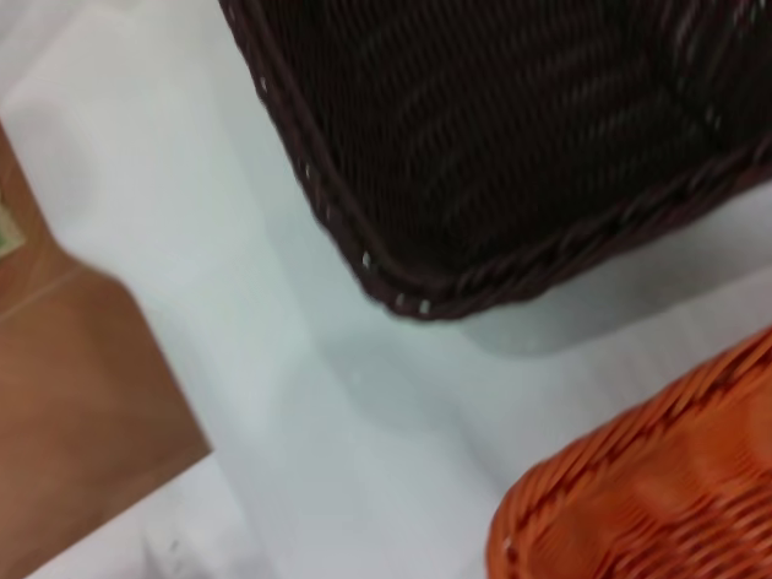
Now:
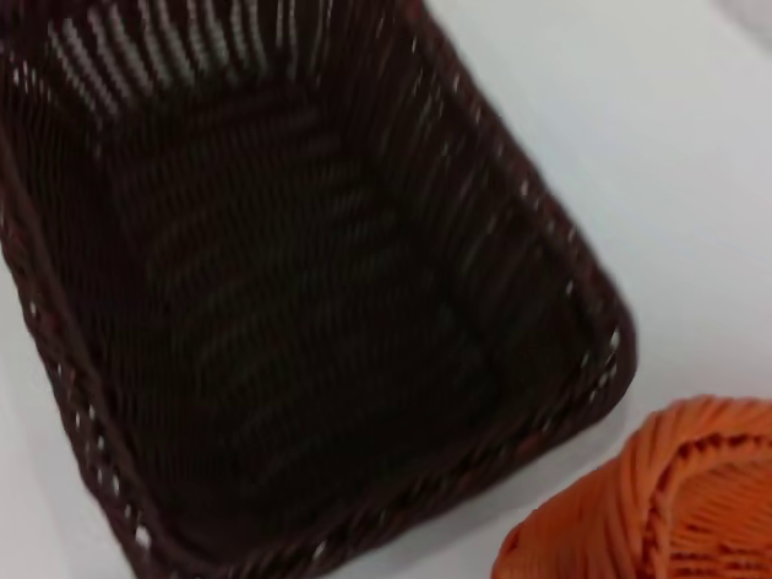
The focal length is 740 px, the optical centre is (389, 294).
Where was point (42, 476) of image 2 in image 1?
[285, 238]
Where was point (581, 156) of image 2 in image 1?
out of view
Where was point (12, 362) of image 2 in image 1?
[252, 142]
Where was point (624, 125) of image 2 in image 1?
out of view
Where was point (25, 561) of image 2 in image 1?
[277, 307]
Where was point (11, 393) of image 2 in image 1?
[253, 169]
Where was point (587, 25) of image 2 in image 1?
out of view
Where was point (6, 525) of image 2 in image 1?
[259, 278]
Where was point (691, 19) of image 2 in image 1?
out of view
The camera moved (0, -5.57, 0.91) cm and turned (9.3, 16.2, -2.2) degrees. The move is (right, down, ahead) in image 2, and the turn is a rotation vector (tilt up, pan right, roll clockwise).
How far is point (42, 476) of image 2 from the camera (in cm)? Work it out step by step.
In image 1: (285, 238)
Lens distortion: small
With the camera's turn undone = (285, 238) rotated by (-9.3, -16.2, 2.2) degrees = (56, 351)
Shift in y = 351 - 476 = -125 px
Pixels from centre = 351 - 294 = 57 px
Depth = (focal length * move down - pixels from centre * move ahead) / shift = (740 * (-5.57) - 57 * 0.91) / (-125) = (-4121.8 - 51.87) / (-125) = -4173.67 / (-125) = 33.4 cm
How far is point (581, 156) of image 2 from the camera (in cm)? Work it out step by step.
In image 1: out of view, so can't triangulate
Depth: about 45.3 cm
